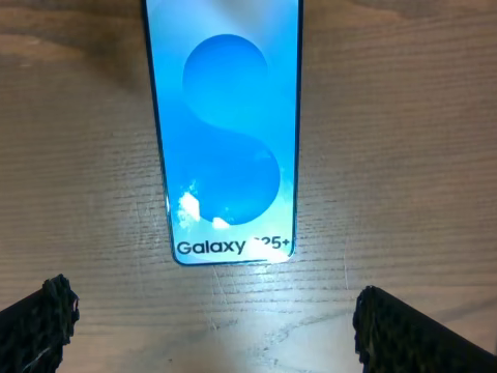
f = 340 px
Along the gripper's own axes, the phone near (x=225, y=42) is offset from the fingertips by 0.2 inches to the right, 2.5 inches up and 4.1 inches forward.
